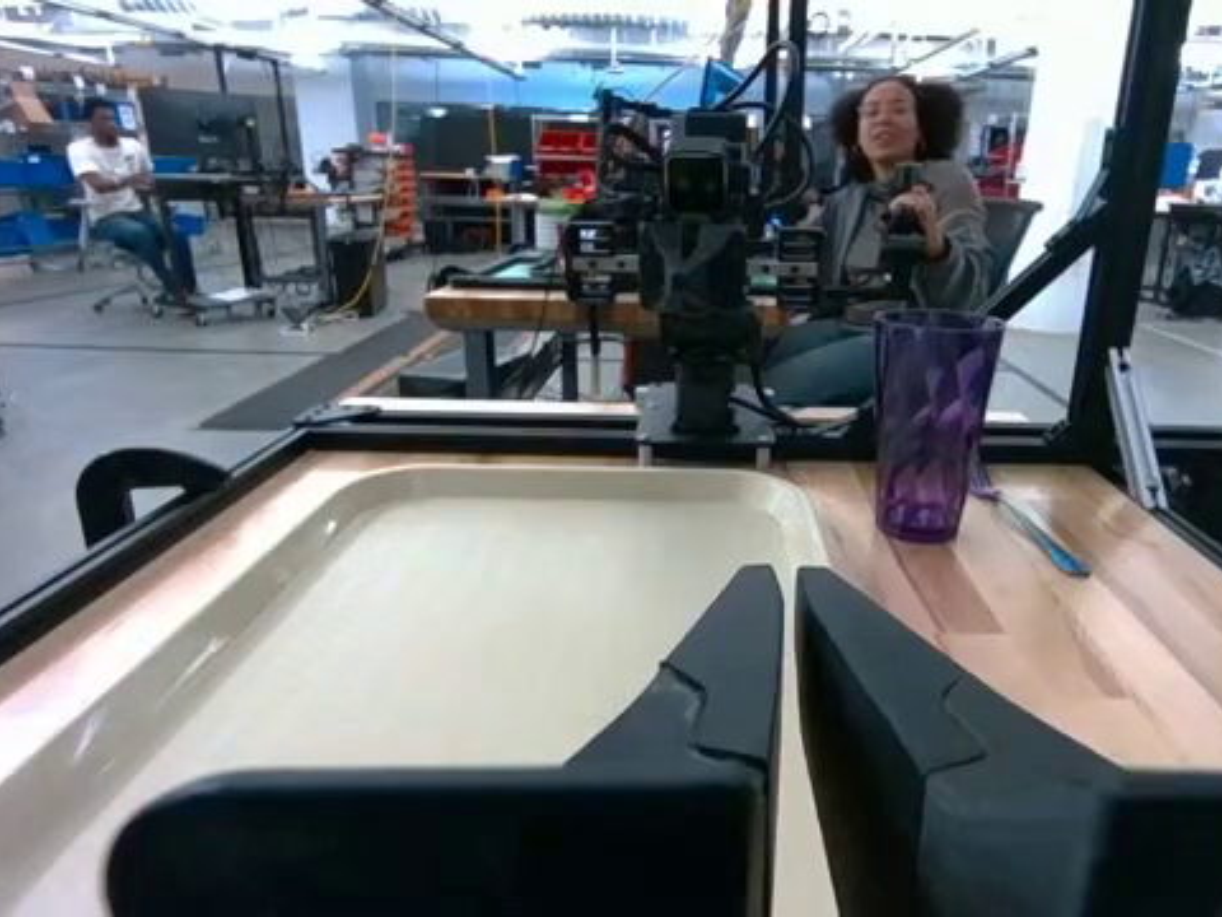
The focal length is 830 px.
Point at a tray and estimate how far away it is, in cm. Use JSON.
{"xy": [456, 620], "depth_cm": 47.5}
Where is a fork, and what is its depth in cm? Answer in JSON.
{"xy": [989, 495], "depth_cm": 67.6}
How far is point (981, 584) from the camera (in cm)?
53.2
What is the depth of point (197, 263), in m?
5.055
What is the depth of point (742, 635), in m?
0.083
